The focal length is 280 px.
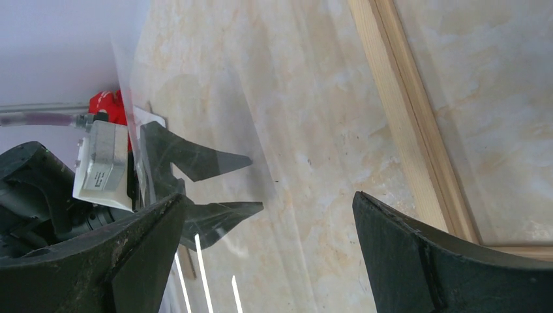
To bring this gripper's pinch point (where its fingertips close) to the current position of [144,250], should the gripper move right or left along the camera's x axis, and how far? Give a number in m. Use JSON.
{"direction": "left", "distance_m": 0.043}

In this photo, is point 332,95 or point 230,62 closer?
point 332,95

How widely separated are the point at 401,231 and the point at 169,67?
510 mm

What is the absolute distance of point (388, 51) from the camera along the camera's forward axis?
0.195 metres

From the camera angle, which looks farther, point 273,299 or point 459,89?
point 273,299

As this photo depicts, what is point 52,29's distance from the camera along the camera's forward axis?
0.566 metres

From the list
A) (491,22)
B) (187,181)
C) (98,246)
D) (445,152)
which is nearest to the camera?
(98,246)

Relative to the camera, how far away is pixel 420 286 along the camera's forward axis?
0.268ft

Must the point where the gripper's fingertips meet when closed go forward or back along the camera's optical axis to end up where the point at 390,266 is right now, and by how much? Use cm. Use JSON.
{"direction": "back", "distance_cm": 4.7}

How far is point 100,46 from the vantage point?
65.3 cm

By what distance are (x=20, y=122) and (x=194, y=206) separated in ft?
2.708

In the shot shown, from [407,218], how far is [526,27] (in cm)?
12.0

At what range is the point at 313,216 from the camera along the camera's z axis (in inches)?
11.05

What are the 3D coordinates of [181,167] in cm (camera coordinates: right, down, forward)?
(-10.0, 1.0, 29.6)

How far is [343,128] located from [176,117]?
37.7 centimetres

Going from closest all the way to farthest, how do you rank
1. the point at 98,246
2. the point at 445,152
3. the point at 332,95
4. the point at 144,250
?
the point at 98,246 → the point at 144,250 → the point at 445,152 → the point at 332,95

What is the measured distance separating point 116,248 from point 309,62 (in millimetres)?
218

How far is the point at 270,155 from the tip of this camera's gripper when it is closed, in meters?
0.171

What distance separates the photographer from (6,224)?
24.0 cm

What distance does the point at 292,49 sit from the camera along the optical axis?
26.6cm

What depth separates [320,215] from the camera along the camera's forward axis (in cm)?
27.4

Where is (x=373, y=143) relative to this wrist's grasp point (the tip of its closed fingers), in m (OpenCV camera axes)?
(0.078, -0.032, 0.067)

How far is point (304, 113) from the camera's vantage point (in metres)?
0.267

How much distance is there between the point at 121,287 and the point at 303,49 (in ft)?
0.758

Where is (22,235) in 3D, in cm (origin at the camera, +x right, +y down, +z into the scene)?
(-22.7, 6.8, 24.8)

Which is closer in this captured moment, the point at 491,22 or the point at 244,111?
the point at 491,22

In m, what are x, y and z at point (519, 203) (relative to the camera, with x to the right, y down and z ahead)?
(0.133, 0.025, 0.152)
